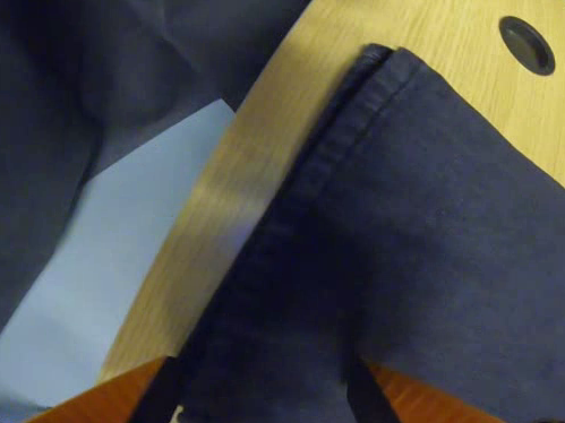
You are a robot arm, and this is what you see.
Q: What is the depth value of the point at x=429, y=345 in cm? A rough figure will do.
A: The depth is 15 cm.
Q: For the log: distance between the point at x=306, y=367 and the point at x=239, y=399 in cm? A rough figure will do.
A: Best guess: 4 cm.
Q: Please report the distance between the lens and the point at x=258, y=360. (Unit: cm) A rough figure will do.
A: Looks like 15 cm.
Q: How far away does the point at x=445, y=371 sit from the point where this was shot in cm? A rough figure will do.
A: It's roughly 15 cm from the lens.
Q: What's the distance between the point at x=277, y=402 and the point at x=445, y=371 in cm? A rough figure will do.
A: approx 8 cm
